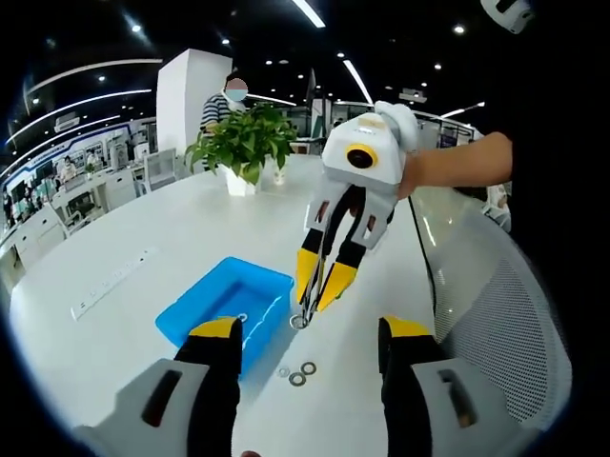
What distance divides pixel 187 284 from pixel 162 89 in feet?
13.13

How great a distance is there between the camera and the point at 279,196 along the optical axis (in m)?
0.72

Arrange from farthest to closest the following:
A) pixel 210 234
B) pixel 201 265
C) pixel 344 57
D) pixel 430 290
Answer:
pixel 344 57 → pixel 210 234 → pixel 201 265 → pixel 430 290

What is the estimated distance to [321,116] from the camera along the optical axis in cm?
176.5

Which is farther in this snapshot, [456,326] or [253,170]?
[253,170]

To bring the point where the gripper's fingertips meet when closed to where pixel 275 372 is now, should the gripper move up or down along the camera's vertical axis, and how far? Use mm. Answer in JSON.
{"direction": "down", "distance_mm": 111}

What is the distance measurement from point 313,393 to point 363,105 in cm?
668.7

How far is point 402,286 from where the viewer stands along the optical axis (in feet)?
1.08

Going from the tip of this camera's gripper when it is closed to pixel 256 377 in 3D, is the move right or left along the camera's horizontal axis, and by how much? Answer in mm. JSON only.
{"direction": "left", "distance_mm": 64}

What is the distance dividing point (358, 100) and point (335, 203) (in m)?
6.61

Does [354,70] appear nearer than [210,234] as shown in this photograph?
No

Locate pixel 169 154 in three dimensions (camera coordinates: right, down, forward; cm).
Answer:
(-173.8, -92.7, 194.4)

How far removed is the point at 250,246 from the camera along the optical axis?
43.1 cm

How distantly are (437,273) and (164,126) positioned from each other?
3.99 metres

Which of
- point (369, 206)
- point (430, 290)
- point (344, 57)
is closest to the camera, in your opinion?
point (369, 206)

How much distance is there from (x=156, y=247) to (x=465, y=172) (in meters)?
0.65

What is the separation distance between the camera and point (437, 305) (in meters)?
0.30

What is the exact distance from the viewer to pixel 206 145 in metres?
0.56

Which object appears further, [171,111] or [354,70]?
[354,70]

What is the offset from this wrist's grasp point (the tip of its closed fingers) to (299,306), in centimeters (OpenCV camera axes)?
(-1.7, 5.9, 17.6)

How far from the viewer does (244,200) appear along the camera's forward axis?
680mm

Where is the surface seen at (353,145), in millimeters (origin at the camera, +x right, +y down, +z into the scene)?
(36, -67, 149)

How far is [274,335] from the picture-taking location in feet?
0.79

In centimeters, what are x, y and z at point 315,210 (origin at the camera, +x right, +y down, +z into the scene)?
(0.6, -1.8, 19.9)

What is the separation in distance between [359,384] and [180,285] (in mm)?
327

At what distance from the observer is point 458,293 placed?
268 mm

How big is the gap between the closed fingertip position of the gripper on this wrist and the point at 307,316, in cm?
5.5
